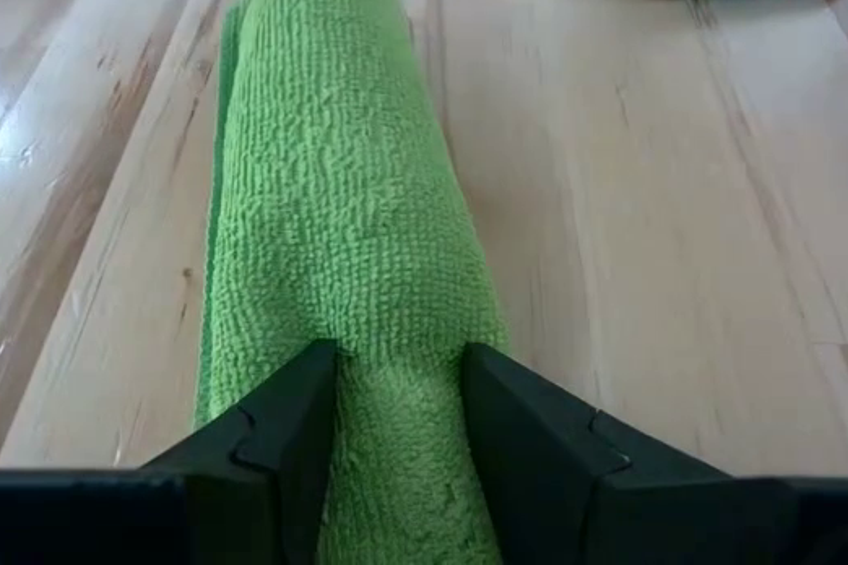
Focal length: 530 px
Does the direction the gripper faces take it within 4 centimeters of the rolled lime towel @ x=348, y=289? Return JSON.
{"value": true}
